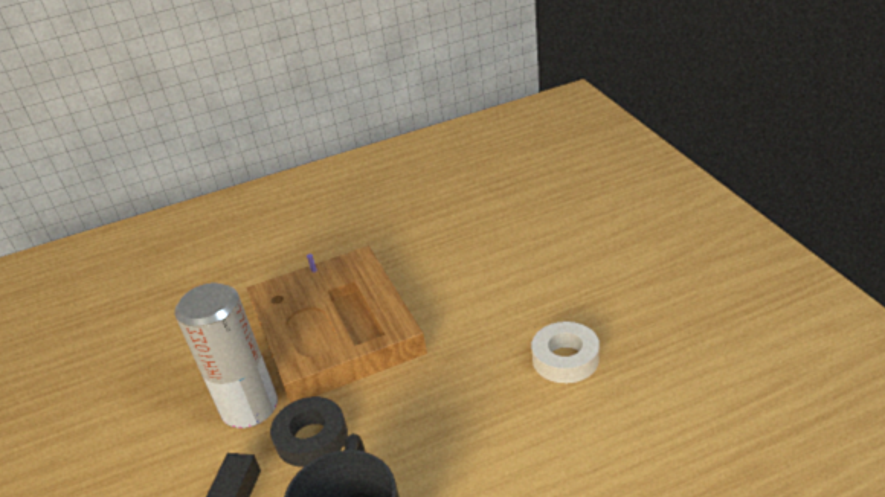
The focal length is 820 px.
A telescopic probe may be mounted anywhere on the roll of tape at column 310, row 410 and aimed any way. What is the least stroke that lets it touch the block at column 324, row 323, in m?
0.015 m

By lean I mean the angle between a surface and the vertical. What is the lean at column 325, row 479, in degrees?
0 degrees

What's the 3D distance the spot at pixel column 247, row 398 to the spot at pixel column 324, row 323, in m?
0.120 m

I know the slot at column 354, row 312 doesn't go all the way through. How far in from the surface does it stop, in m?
0.013 m

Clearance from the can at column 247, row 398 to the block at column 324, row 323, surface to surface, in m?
0.009 m

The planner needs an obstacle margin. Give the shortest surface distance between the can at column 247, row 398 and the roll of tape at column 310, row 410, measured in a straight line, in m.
0.016 m

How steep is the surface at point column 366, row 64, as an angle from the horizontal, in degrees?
90 degrees

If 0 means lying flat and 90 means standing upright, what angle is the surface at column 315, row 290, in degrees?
0 degrees

